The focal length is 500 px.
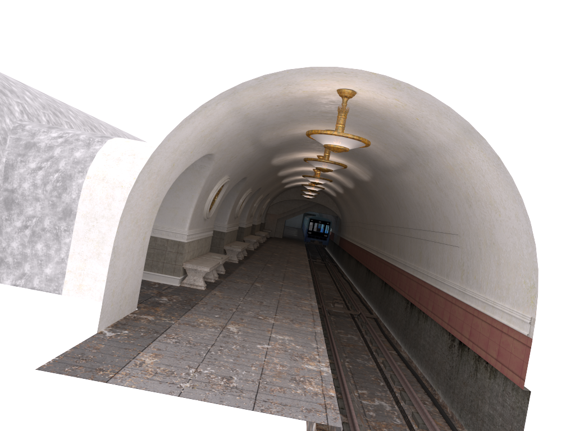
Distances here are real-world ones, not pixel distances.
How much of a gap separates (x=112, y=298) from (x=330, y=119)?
5.45 metres

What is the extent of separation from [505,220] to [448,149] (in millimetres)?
1435

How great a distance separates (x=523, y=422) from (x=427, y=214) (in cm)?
566

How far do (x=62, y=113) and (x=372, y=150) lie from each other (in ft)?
24.2

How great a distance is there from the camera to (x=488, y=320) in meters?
7.91

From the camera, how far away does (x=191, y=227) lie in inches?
440

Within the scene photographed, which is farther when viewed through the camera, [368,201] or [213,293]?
[368,201]

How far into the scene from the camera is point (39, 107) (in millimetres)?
10565

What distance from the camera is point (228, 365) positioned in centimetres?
623

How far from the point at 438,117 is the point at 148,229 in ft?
15.5

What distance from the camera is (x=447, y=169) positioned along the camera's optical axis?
28.3 feet

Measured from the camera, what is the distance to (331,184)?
26.1 m

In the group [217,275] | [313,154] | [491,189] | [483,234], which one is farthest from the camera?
[313,154]

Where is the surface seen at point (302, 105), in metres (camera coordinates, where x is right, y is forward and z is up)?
(0.26, 8.78, 1.94)

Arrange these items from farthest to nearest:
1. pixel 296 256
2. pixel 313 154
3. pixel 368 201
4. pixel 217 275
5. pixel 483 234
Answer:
pixel 296 256, pixel 368 201, pixel 313 154, pixel 217 275, pixel 483 234

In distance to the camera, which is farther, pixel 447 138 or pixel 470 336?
pixel 470 336

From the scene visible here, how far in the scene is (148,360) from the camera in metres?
5.88

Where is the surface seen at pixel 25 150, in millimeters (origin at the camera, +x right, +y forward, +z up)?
(-4476, 8510, 1118)

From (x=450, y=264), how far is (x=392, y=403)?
298cm

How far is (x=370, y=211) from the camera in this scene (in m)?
20.2

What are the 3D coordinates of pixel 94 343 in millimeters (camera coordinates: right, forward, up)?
(-2381, 6146, -1577)

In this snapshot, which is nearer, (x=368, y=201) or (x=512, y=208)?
(x=512, y=208)

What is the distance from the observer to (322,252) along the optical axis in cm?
4327
